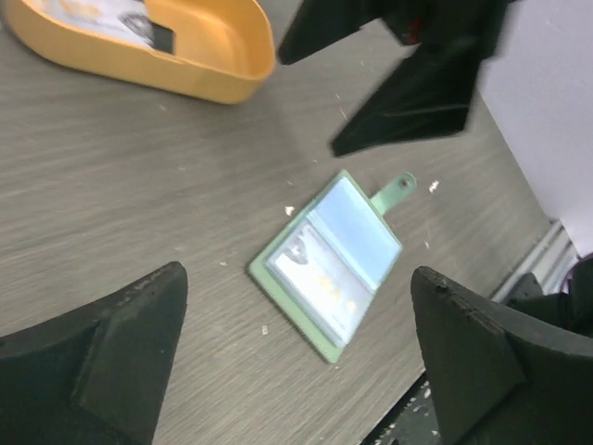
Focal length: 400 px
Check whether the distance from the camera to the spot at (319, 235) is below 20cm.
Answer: Nope.
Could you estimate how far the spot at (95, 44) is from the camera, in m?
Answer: Looks like 0.258m.
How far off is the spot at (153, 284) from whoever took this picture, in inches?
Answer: Around 4.7in.
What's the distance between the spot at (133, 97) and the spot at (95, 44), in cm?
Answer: Looks like 4.7cm.
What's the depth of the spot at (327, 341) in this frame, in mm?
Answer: Estimated at 315mm.
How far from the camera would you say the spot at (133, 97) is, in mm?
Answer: Depth: 300mm.
